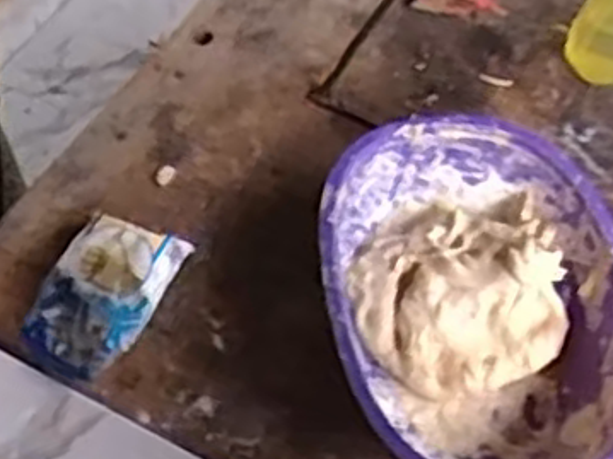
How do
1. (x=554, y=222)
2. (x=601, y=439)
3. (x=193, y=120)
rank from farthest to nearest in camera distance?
(x=193, y=120), (x=554, y=222), (x=601, y=439)

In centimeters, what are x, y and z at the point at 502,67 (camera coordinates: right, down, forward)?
(18.1, -14.9, 98.3)

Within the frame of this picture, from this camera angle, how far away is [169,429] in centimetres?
76.7

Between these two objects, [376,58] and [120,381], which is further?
[376,58]

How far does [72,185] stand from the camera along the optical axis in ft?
2.919

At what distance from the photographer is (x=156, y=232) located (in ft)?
2.747

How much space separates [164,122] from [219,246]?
148 millimetres

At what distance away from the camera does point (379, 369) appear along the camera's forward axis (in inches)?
30.54

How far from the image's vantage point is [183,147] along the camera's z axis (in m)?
0.925

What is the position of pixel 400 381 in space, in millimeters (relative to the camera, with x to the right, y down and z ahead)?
(67, 107, 776)

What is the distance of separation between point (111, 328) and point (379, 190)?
0.239 meters

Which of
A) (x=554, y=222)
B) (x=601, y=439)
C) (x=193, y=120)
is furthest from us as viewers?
(x=193, y=120)

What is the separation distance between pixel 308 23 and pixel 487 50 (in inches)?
6.79

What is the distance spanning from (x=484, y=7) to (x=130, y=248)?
444mm

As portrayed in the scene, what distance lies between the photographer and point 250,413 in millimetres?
779

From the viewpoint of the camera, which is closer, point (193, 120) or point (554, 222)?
point (554, 222)

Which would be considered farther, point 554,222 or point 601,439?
point 554,222

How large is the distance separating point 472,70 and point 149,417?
432 mm

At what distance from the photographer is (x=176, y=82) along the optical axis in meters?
0.967

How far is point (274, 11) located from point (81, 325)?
0.390 m

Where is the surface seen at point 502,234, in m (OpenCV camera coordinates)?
(0.155, 0.004, 0.850)

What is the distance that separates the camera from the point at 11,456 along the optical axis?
73.6cm

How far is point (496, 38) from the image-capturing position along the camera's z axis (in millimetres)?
1020
